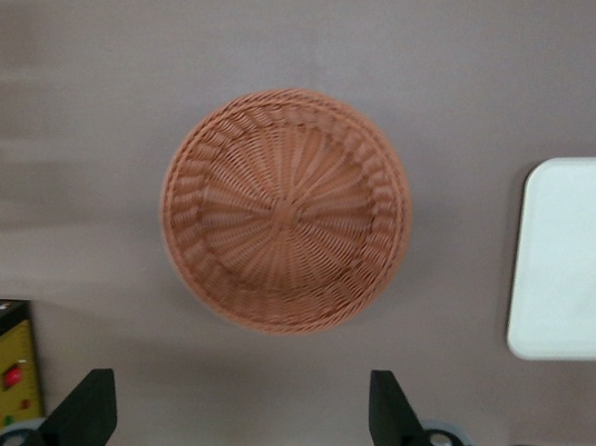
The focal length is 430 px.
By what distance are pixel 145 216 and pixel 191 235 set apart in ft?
0.25

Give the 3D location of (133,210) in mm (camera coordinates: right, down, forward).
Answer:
(-219, -16, 565)

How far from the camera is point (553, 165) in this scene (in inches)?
21.35

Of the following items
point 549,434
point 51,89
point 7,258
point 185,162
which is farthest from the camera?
point 549,434

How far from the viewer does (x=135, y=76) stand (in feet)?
1.74

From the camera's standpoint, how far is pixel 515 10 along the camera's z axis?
20.14 inches

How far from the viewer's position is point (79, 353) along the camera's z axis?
60.9 centimetres

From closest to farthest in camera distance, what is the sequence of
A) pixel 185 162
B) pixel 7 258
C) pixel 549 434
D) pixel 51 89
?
pixel 185 162 → pixel 51 89 → pixel 7 258 → pixel 549 434

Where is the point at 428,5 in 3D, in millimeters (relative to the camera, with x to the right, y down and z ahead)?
(149, -251, 511)

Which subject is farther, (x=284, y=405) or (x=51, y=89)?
(x=284, y=405)

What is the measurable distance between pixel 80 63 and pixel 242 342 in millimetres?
419

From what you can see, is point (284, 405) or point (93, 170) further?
point (284, 405)

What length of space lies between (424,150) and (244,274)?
27.7 cm

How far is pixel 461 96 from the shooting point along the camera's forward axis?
531 millimetres

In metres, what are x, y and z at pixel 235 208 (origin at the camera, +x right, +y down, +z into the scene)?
(-0.080, -0.018, 0.549)

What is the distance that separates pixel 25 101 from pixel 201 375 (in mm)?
437

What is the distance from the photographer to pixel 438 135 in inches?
21.28

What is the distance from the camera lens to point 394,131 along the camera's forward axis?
1.772ft

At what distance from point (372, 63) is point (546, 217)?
0.29m

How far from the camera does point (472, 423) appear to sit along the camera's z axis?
0.62 metres

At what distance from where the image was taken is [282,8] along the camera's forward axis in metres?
0.51

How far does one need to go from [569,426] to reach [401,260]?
0.38m
